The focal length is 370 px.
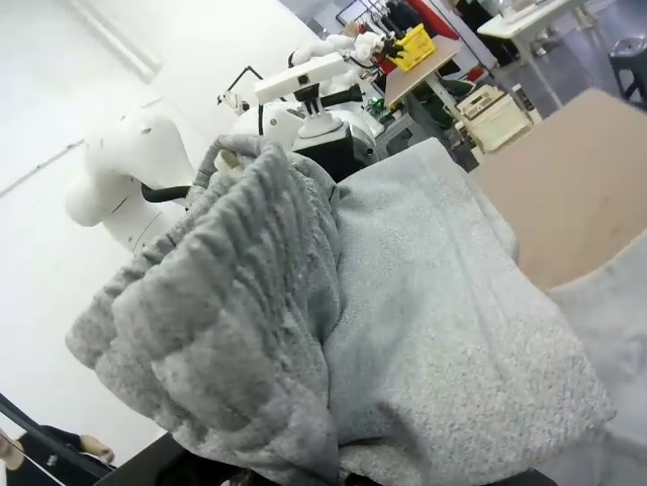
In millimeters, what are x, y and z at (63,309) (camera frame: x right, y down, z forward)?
(-2112, 467, 2397)

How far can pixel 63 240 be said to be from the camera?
2612 millimetres

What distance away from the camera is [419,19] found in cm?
325.3

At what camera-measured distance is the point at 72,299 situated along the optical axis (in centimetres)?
249.2

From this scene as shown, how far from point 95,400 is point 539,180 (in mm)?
3019

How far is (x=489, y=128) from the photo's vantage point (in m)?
1.595

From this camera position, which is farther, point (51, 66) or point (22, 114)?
point (51, 66)

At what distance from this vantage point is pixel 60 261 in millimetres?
2521

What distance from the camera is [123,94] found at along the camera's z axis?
12.075ft

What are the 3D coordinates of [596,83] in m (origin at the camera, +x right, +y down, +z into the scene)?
(2.010, -1.237, 1.947)

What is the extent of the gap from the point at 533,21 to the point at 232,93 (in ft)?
6.705

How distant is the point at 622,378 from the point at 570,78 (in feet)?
10.180

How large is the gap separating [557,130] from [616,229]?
0.311 m

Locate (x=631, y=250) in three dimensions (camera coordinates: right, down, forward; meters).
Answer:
(0.342, -0.001, 0.304)

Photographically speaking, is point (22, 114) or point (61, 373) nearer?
point (61, 373)

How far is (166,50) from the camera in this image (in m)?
3.789

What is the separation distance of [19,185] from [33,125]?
752 millimetres

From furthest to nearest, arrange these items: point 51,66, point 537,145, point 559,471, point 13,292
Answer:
point 51,66 > point 13,292 > point 537,145 > point 559,471

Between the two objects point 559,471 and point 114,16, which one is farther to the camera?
point 114,16

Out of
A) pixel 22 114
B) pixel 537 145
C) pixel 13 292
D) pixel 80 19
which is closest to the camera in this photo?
pixel 537 145

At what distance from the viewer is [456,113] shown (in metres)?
1.820

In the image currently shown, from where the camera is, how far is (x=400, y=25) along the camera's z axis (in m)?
3.377

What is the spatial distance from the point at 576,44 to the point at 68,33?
19.166 feet
